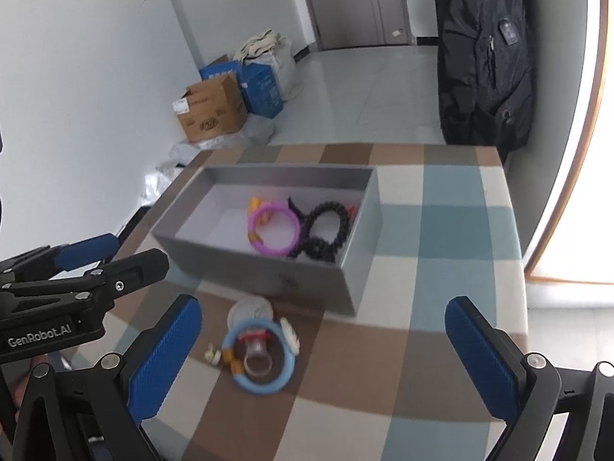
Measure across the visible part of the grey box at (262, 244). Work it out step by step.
True size ≈ 11.3 cm
Edge pixels: (251, 291), (282, 164)
Size in the image = √((282 - 251)² + (291 - 164)²) = 131 px
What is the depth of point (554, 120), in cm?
30.0
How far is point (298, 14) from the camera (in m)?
2.09
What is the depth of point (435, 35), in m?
1.96
